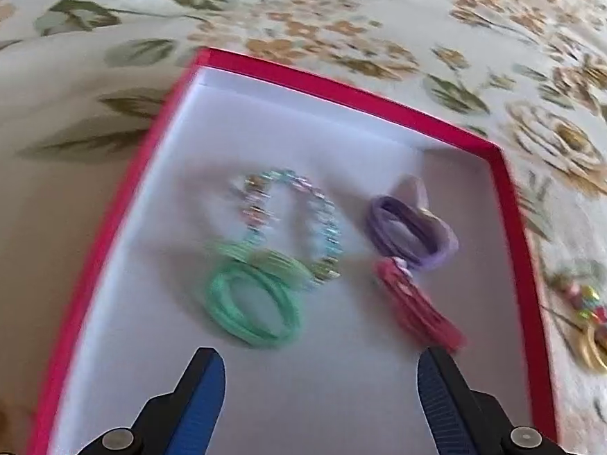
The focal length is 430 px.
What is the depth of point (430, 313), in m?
0.205
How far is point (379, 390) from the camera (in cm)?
18.5
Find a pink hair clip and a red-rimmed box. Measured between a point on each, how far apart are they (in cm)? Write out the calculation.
Pink hair clip: at (420, 310), depth: about 20.6 cm
Red-rimmed box: at (93, 270), depth: about 14.7 cm
Gap across the image: about 13.7 cm
Depth gap = 20.6 - 14.7 = 5.9 cm
Straight-line distance = sqrt(gap across the image^2 + depth gap^2) = sqrt(13.7^2 + 5.9^2) = 14.9 cm
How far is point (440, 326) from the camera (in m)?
0.199
